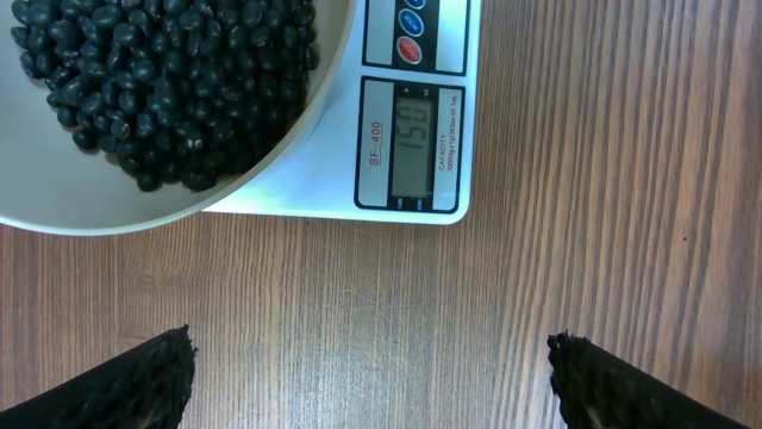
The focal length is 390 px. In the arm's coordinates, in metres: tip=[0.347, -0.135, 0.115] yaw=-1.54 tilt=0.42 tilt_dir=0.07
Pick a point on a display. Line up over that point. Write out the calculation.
Display: at (411, 174)
Spot straight below the gripper: (383, 267)
Gap right in the picture ≈ 0.014 m
Gap up in the picture ≈ 0.052 m
Picture right, in the arm's axes = (cos(yaw), sin(yaw)) = (cos(-1.54), sin(-1.54)) = (0.031, -1.000)
Picture up, in the arm's axes = (-sin(yaw), cos(yaw)) = (1.000, 0.031)
Move = gap right × picture right + gap up × picture up = 0.014 × (0.031, -1.000) + 0.052 × (1.000, 0.031) = (0.052, -0.012) m
Target = tip + move = (0.347, -0.135) + (0.052, -0.012) = (0.399, -0.147) m
Length of the move = √(0.052² + (-0.012)²) = 0.053 m
Lined up to begin with (within 0.02 m)? 0.053 ≥ 0.02, so no
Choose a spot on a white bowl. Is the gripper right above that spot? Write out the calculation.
White bowl: at (69, 196)
Spot straight below the gripper: (383, 267)
Gap right in the picture ≈ -0.119 m
Gap up in the picture ≈ 0.039 m
Picture right, in the arm's axes = (cos(yaw), sin(yaw)) = (cos(-1.54), sin(-1.54)) = (0.031, -1.000)
Picture up, in the arm's axes = (-sin(yaw), cos(yaw)) = (1.000, 0.031)
Move = gap right × picture right + gap up × picture up = -0.119 × (0.031, -1.000) + 0.039 × (1.000, 0.031) = (0.035, 0.120) m
Target = tip + move = (0.347, -0.135) + (0.035, 0.120) = (0.382, -0.015) m
Length of the move = √(0.035² + 0.120²) = 0.125 m
Lined up (within 0.02 m)? 0.125 ≥ 0.02, so no
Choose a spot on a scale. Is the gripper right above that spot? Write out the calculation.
Scale: at (379, 166)
Spot straight below the gripper: (383, 267)
Gap right in the picture ≈ -0.003 m
Gap up in the picture ≈ 0.055 m
Picture right, in the arm's axes = (cos(yaw), sin(yaw)) = (cos(-1.54), sin(-1.54)) = (0.031, -1.000)
Picture up, in the arm's axes = (-sin(yaw), cos(yaw)) = (1.000, 0.031)
Move = gap right × picture right + gap up × picture up = -0.003 × (0.031, -1.000) + 0.055 × (1.000, 0.031) = (0.055, 0.005) m
Target = tip + move = (0.347, -0.135) + (0.055, 0.005) = (0.402, -0.130) m
Length of the move = √(0.055² + 0.005²) = 0.055 m
Lined up (within 0.02 m)? 0.055 ≥ 0.02, so no
